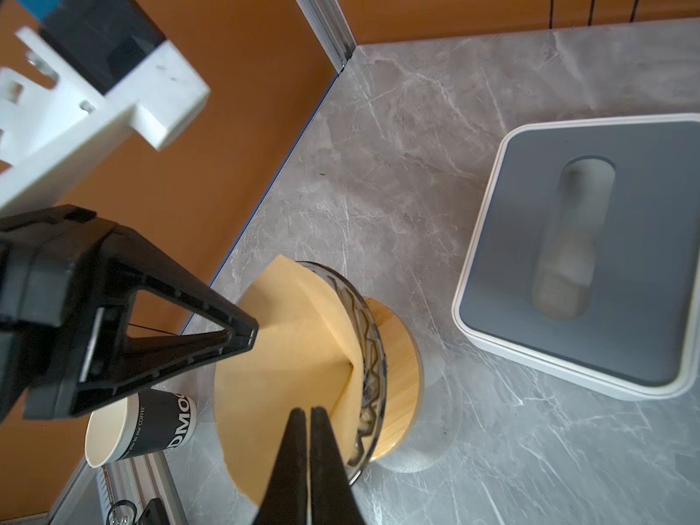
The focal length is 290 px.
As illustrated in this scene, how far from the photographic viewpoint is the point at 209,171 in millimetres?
482

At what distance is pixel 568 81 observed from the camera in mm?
333

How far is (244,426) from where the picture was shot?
152 mm

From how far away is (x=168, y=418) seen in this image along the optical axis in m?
0.369

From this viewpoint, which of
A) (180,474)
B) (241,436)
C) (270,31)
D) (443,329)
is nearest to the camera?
(241,436)

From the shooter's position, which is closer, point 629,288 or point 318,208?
point 629,288

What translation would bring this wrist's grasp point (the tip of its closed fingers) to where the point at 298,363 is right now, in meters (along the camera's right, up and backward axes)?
(-0.019, -0.010, -0.086)

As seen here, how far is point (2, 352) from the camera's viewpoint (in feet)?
0.217

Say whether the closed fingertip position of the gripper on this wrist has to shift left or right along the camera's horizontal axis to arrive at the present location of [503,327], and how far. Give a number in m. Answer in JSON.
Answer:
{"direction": "right", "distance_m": 0.122}

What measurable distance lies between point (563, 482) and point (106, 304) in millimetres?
304

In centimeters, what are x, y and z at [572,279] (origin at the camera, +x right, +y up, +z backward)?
(14.9, -1.0, -22.3)

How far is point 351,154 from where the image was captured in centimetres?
44.5

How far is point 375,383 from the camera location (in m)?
0.132

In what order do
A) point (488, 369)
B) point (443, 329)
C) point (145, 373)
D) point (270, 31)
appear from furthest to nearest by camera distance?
point (270, 31) > point (443, 329) > point (488, 369) > point (145, 373)

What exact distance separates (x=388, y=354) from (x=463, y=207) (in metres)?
0.206

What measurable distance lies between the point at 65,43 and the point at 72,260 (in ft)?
0.216

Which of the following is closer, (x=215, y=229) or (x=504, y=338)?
(x=504, y=338)

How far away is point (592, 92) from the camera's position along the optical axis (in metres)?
0.320

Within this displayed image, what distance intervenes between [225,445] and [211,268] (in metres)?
0.467

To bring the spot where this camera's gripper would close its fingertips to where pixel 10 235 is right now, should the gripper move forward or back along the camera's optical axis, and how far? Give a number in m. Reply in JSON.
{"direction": "back", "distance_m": 0.024}

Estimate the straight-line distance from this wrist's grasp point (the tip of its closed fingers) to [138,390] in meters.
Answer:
0.080

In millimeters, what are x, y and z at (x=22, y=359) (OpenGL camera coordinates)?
(-93, -26, -73)

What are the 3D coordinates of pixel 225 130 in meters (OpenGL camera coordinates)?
(-0.215, 0.213, -0.478)

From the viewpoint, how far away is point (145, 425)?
34.0cm

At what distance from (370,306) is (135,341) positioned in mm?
140

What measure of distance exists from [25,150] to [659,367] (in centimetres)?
31.8
